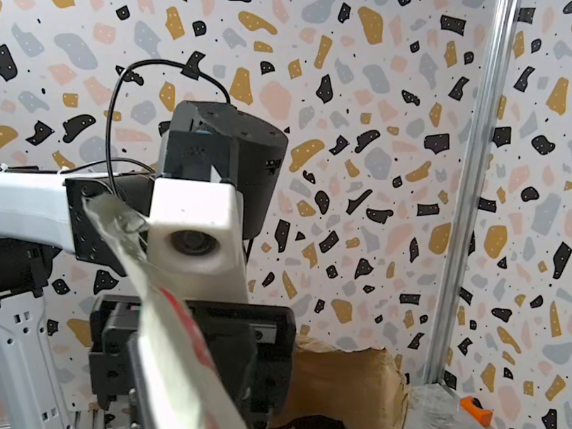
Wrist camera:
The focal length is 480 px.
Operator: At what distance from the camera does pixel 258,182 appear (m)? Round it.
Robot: 0.28 m
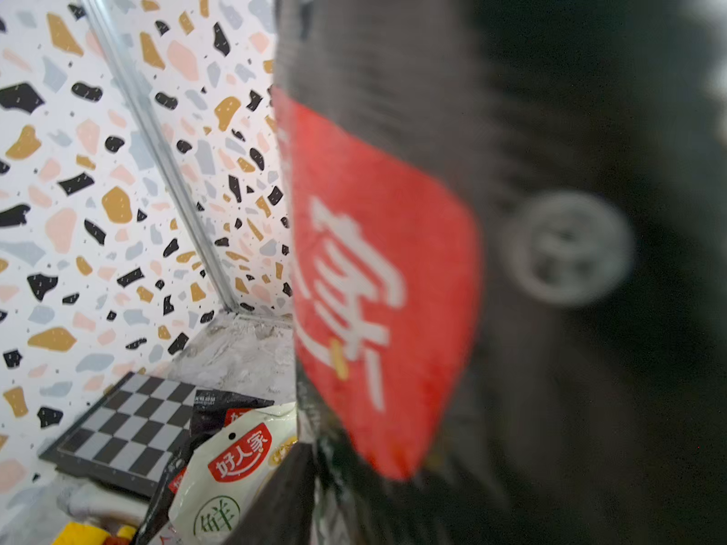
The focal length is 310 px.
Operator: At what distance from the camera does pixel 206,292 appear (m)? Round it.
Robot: 0.85 m
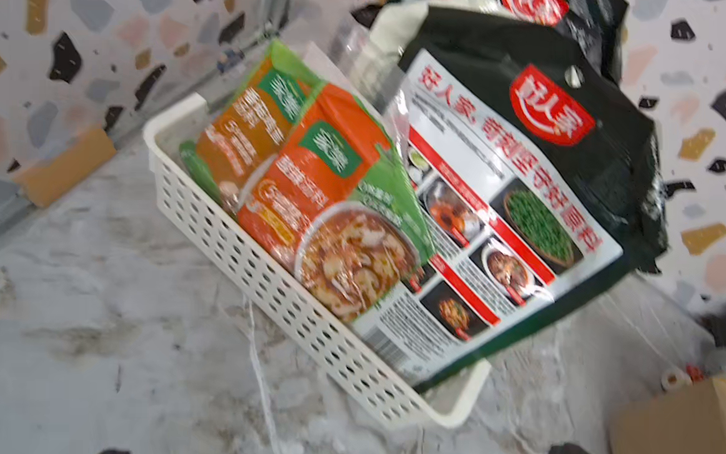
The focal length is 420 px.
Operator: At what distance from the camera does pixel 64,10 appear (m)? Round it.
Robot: 0.29 m
